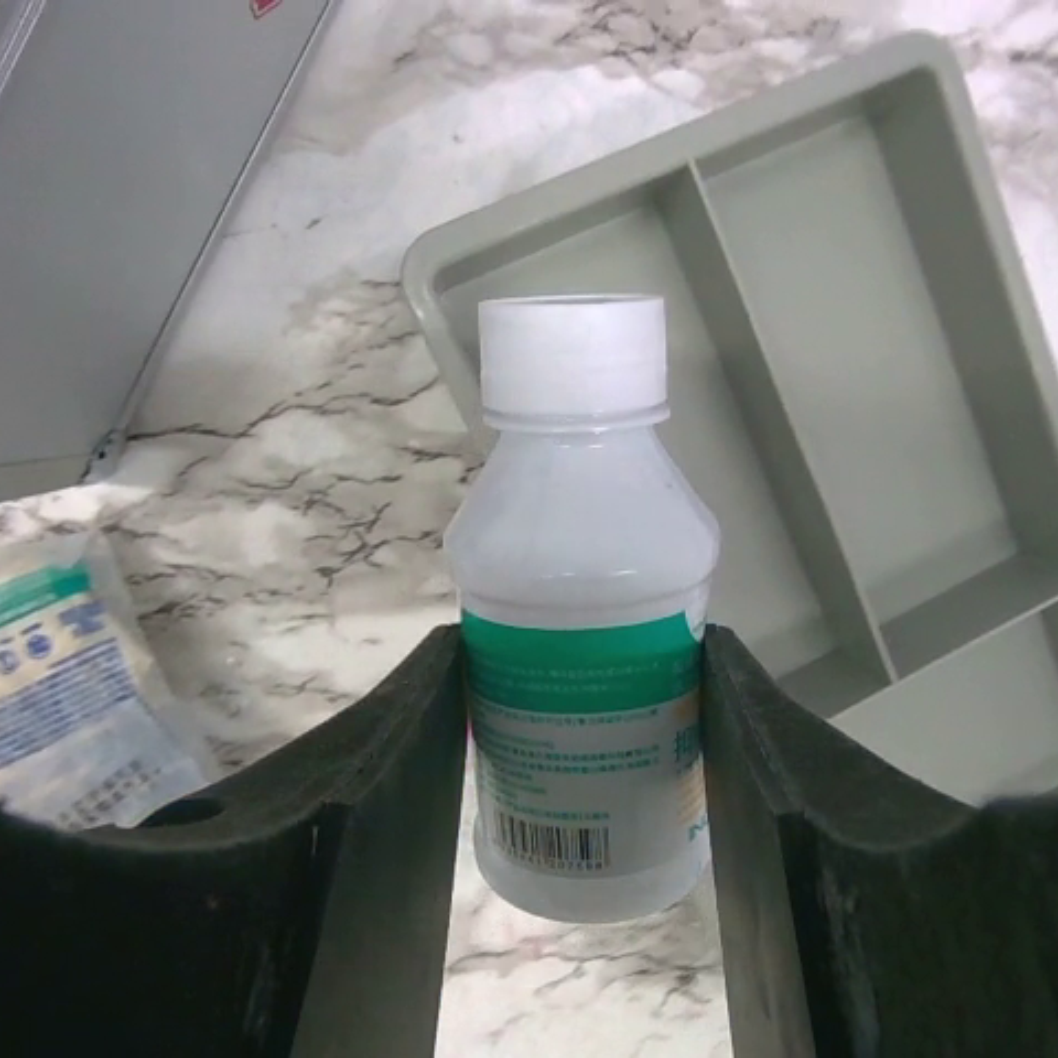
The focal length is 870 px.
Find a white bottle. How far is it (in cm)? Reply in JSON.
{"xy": [583, 541], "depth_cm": 12.5}
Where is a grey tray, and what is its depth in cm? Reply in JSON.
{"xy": [871, 430], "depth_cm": 25.1}
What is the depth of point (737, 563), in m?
0.248
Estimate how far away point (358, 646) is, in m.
0.231
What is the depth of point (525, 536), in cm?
12.6
